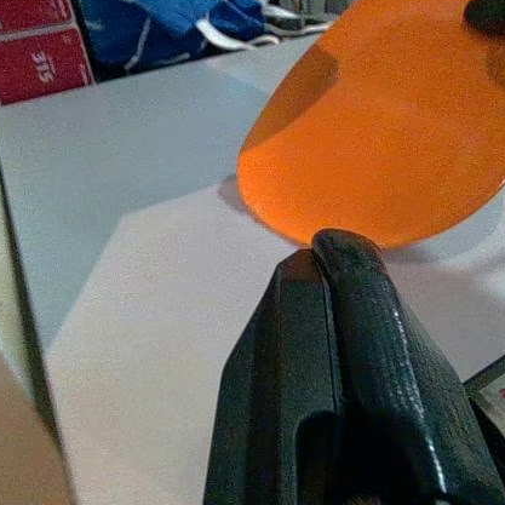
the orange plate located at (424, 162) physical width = 187 mm
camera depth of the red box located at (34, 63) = 728 mm
